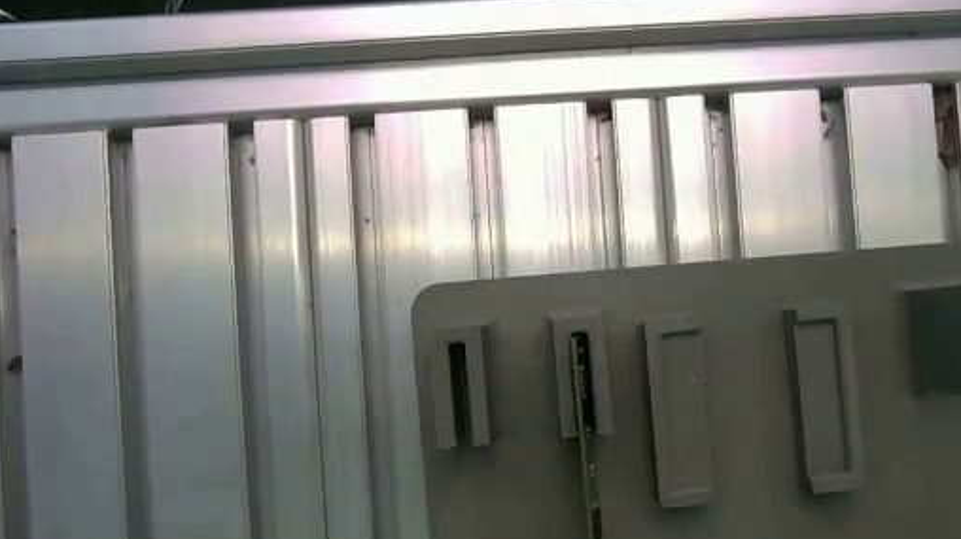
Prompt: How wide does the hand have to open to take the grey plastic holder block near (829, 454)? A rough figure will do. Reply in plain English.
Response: Maybe 19 millimeters.

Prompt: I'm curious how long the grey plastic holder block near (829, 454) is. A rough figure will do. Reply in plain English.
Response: I'd put the grey plastic holder block near (829, 454) at 58 millimeters.

